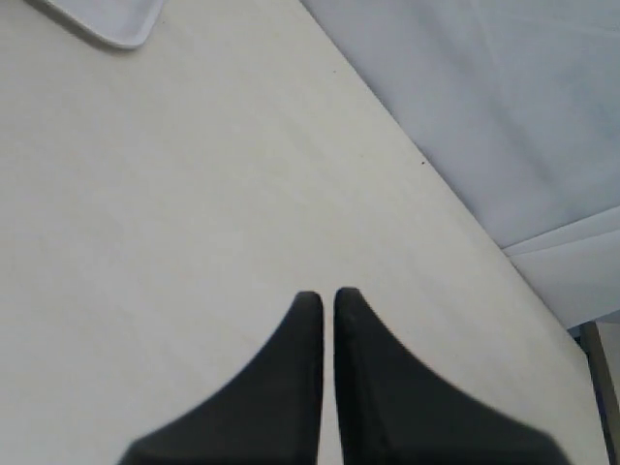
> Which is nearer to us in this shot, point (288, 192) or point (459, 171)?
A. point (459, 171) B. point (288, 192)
B
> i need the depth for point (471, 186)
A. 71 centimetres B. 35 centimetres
A
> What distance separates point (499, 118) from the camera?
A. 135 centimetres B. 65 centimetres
B
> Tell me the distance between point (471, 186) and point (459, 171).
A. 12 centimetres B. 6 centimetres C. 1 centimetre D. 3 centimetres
D
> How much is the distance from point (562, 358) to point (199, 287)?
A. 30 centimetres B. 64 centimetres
B
